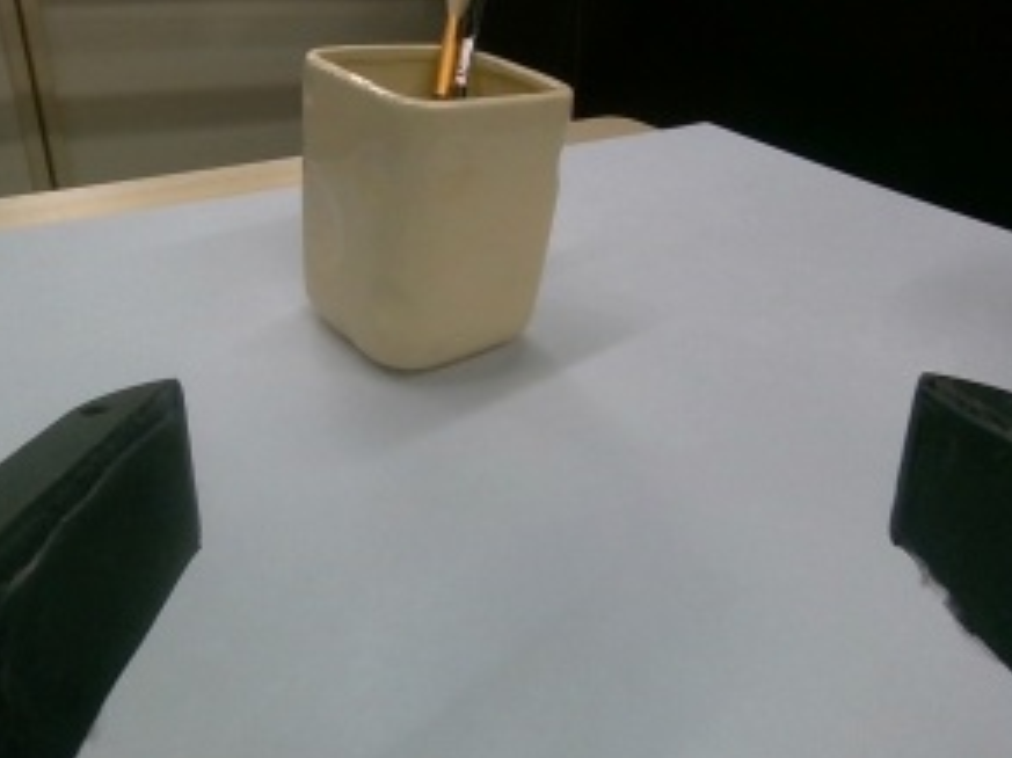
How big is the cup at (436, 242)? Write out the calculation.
Physical span ≈ 13.3 cm
Endpoints: (436, 57), (436, 366)
Span in the image = 366 − 57 = 309 px
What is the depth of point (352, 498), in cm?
24.2
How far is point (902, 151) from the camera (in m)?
1.017
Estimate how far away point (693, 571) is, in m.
0.232
